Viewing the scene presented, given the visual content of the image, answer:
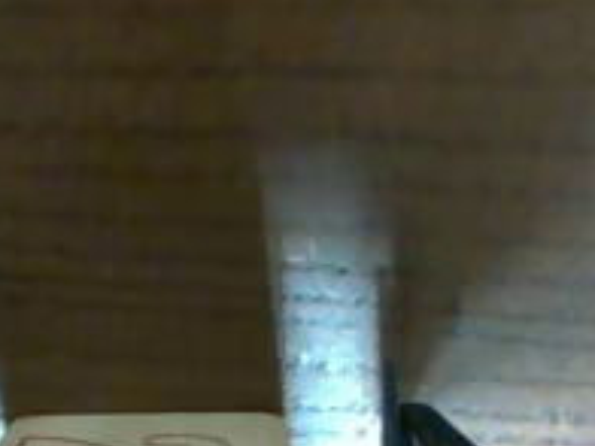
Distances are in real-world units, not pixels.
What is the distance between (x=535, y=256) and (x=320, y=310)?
0.070 feet

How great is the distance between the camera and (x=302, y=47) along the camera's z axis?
0.290 ft

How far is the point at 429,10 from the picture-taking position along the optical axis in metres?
0.088

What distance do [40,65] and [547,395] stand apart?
2.43 inches

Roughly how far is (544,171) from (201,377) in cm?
3.9

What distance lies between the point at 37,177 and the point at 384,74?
1.32 inches

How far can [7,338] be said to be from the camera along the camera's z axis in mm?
98

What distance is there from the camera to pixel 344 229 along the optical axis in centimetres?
9.7

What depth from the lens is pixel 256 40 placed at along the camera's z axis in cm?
8.8

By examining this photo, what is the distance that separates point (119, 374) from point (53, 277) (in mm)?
13

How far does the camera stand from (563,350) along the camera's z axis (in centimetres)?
10.5

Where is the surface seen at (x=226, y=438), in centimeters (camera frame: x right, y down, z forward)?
(-0.7, 2.1, 9.7)

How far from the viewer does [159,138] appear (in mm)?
91

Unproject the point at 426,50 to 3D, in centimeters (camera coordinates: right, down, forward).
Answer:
(1.1, -1.6, 9.0)

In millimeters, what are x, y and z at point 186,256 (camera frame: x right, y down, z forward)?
(-11, 3, 96)

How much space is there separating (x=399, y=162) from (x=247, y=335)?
23mm

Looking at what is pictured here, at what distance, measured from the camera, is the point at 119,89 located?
0.088 meters

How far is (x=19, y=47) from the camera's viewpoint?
85mm
